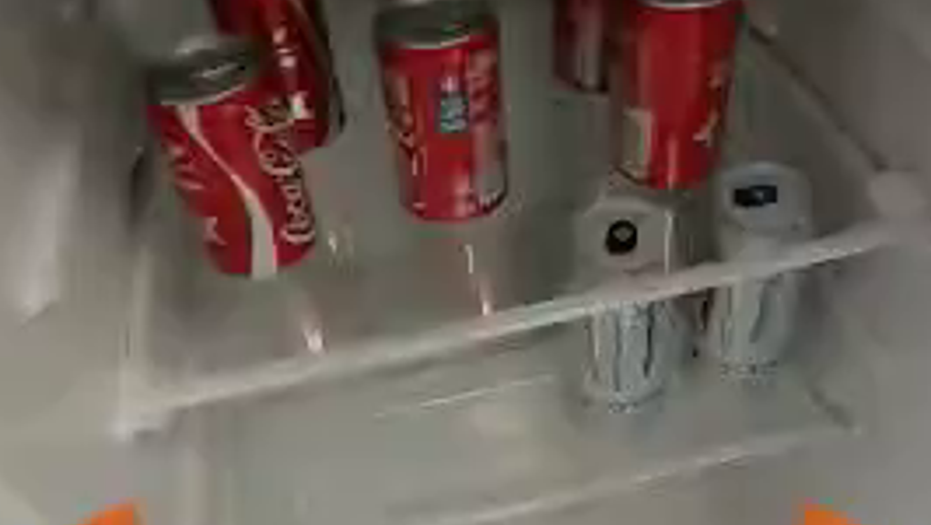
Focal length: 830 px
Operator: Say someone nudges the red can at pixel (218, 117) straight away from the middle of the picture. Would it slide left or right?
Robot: left
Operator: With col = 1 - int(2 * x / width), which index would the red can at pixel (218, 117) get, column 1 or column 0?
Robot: column 1
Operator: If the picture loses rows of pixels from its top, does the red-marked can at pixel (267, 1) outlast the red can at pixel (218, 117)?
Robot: no
